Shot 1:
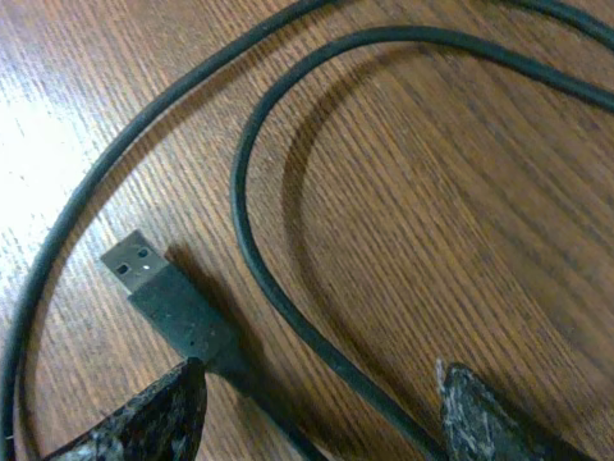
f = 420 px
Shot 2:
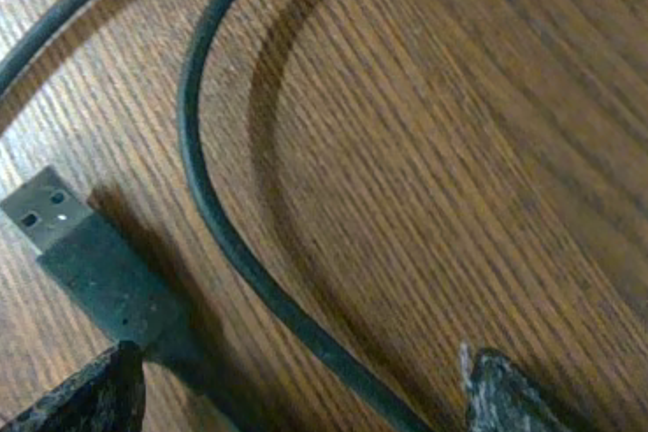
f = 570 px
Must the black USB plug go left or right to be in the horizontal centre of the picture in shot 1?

Right.

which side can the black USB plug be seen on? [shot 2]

Left.

